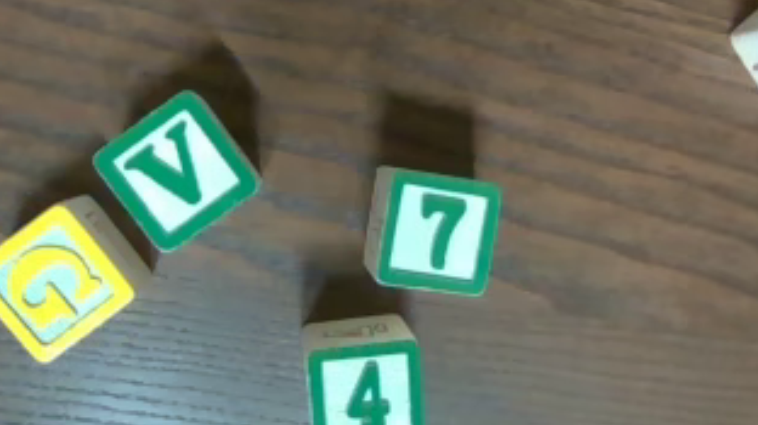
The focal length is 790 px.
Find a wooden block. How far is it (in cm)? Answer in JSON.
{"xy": [66, 273], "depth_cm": 19.5}
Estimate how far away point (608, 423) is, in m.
0.25
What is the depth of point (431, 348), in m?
0.24
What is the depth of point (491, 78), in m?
0.23
